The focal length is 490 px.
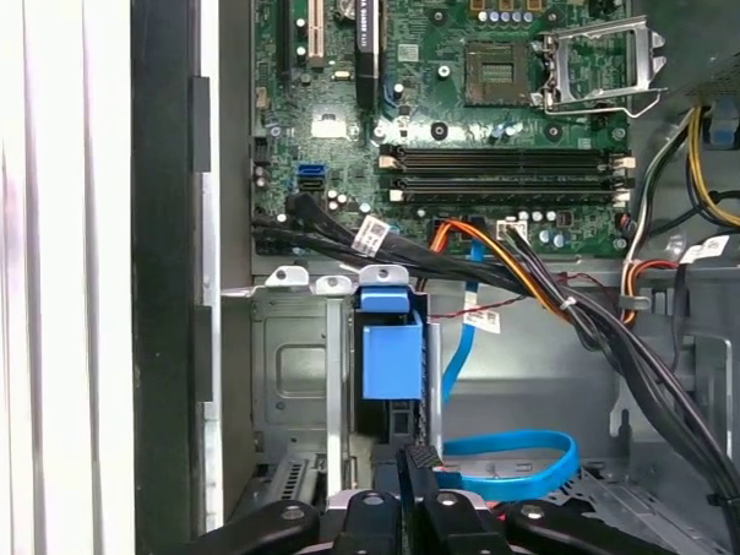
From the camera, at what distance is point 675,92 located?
282 millimetres

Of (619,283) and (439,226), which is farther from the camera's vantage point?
(619,283)

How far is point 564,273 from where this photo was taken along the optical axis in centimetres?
32.0

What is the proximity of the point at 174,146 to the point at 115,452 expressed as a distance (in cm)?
26.2

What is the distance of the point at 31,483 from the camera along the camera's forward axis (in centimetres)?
32.7

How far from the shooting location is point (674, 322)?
9.81 inches

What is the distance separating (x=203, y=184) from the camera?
161 millimetres

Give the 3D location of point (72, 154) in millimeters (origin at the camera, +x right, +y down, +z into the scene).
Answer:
(-202, -83, 329)

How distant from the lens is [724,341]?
9.07 inches

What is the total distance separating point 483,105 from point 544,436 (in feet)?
0.712

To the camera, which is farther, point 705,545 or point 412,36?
point 412,36

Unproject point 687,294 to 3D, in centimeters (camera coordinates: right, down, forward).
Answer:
(17.0, 0.9, 25.7)

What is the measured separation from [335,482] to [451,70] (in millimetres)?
259

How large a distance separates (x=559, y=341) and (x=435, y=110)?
0.176m

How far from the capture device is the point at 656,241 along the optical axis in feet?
1.062

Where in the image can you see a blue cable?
(539, 484)

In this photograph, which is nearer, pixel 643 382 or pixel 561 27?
pixel 643 382

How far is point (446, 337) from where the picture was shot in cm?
33.0
